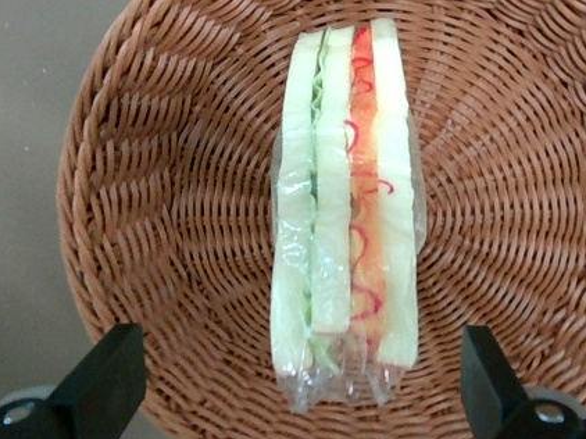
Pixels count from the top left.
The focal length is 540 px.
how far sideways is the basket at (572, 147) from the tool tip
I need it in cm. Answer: right by 12.5 cm
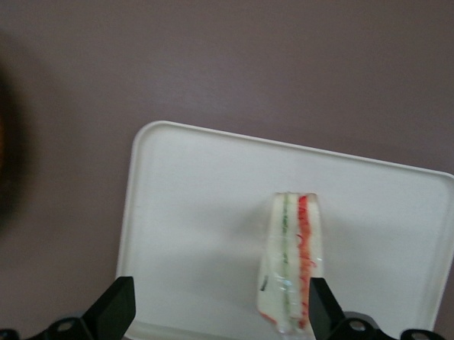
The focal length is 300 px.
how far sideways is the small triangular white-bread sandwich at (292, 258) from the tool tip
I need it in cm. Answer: right by 6.4 cm
